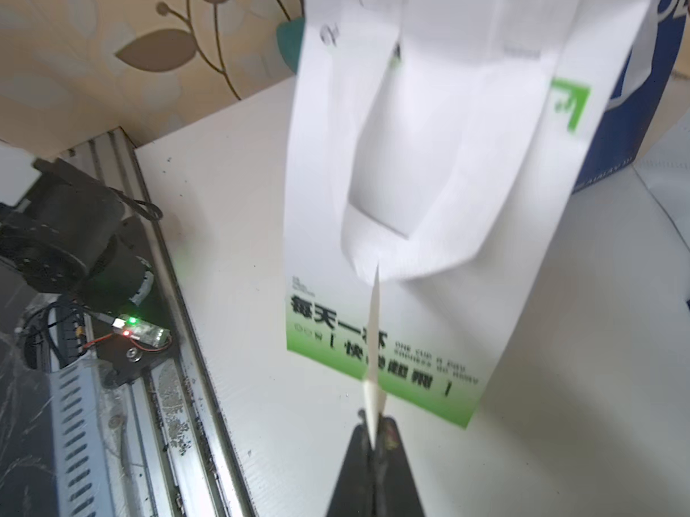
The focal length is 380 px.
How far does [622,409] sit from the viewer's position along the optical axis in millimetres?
303

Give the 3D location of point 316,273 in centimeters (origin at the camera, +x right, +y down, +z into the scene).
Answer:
(-1.4, 0.6, 20.0)

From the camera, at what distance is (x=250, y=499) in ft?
1.061

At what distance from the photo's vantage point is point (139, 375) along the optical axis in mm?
394

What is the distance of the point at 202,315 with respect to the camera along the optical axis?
420 millimetres

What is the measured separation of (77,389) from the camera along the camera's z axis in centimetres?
39.4

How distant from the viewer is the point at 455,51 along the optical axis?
13.2 centimetres

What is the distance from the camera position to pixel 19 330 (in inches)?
17.40

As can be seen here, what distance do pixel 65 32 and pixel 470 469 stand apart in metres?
0.676

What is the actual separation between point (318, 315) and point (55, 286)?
285 mm

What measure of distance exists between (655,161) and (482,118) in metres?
0.380

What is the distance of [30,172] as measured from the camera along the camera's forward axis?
33.4 centimetres

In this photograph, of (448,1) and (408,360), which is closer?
(448,1)

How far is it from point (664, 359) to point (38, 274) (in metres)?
0.546

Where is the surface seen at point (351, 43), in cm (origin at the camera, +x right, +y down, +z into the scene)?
(0.3, -8.0, 14.6)

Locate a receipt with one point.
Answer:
(373,344)

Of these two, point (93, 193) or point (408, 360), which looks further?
point (93, 193)

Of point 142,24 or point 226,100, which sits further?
point 226,100
